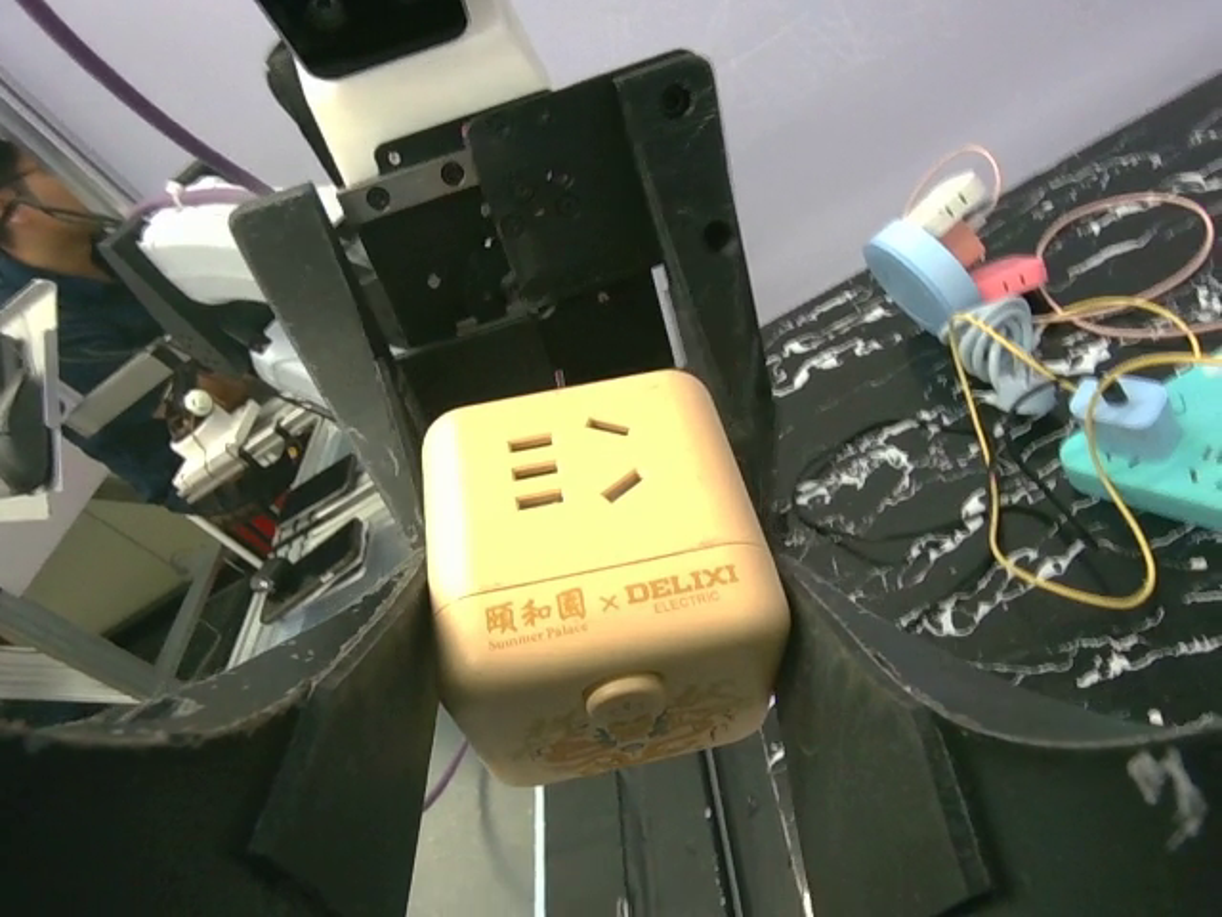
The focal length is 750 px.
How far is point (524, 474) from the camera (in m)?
0.130
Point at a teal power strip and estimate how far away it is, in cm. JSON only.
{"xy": [1177, 486], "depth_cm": 39.3}
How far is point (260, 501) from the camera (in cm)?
138.6
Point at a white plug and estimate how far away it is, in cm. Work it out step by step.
Position in the image: (951, 199)
Edge pixels: (919, 226), (980, 180)
Size in the image = √((980 − 919)² + (226 − 180)²) = 76 px
Physical size ≈ 5.2 cm
Depth = focal length × physical size ÷ size in the image = 750 × 5.2 ÷ 76 = 51.3 cm
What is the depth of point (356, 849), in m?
0.091
